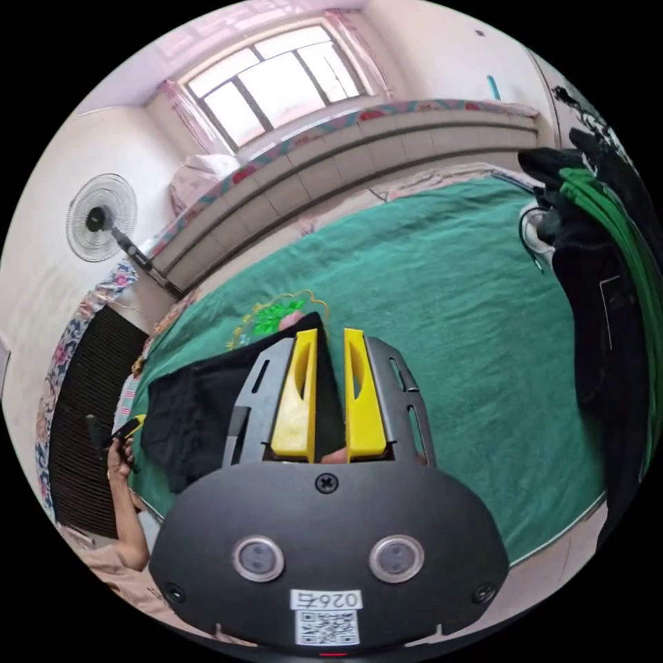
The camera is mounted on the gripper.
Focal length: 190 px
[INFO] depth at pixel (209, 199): 224.4 cm.
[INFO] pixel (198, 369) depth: 102.2 cm.
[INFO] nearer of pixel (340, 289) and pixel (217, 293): Pixel (340, 289).
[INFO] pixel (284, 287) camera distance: 118.1 cm.
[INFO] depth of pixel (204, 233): 265.2 cm.
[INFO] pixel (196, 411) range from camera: 85.8 cm.
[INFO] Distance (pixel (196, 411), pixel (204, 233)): 321.1 cm.
